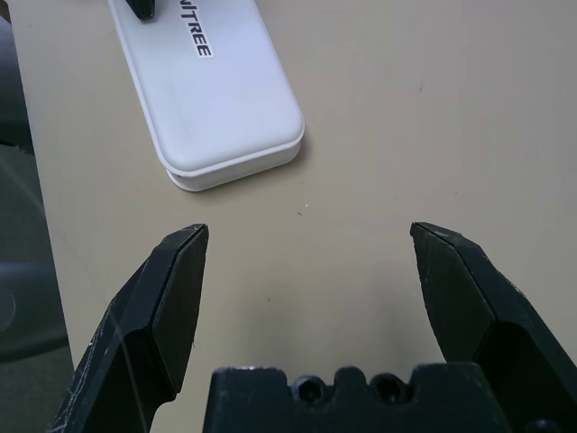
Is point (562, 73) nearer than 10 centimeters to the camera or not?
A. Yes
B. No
B
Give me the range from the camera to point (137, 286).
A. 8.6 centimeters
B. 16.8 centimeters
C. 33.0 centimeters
A
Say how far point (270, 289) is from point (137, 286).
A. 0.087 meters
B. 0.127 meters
B
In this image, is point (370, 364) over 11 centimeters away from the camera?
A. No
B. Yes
B
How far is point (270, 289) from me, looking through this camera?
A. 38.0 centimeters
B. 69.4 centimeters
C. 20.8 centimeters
C
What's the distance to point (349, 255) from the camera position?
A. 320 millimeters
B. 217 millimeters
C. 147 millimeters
B
